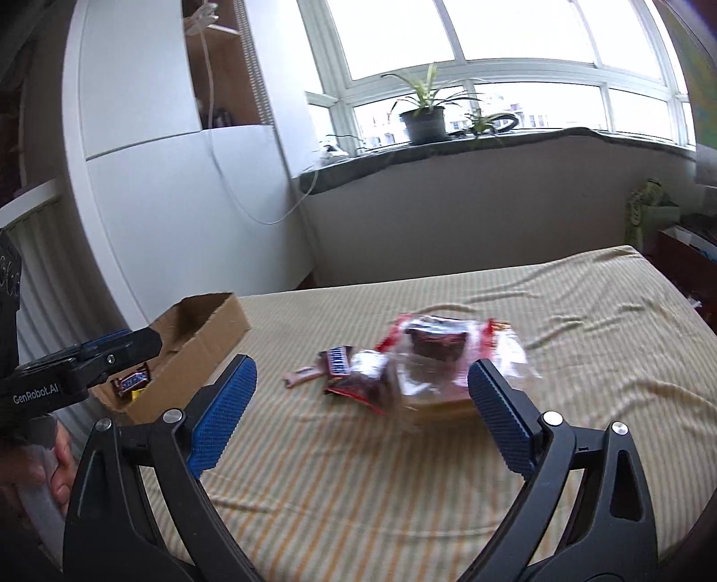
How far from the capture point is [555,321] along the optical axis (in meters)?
0.249

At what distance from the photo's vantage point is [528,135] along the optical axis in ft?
1.874

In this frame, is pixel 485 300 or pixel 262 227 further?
pixel 262 227

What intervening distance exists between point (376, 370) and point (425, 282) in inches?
8.16

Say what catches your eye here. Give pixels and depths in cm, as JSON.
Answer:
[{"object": "dark chocolate bar", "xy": [339, 361], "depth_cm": 27.2}, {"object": "red packet", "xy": [368, 381], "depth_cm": 22.4}, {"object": "pink wrapper", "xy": [301, 375], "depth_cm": 28.6}]

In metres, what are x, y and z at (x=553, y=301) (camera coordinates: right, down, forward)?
(0.238, 0.022, 0.279)

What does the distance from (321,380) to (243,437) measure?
105 millimetres

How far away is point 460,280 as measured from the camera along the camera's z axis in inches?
14.99

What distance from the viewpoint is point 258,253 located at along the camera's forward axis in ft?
2.295

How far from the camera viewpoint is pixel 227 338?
0.361 m

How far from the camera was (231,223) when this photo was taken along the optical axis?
1.991 feet

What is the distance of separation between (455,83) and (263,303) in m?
1.443

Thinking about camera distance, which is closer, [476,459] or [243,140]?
[476,459]

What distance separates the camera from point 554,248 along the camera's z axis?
686 mm

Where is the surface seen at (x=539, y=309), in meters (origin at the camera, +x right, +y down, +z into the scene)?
(0.212, 0.032, 0.276)

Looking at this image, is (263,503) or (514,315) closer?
(263,503)

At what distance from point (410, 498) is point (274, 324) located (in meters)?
0.323

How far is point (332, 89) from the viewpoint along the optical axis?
126.5 cm
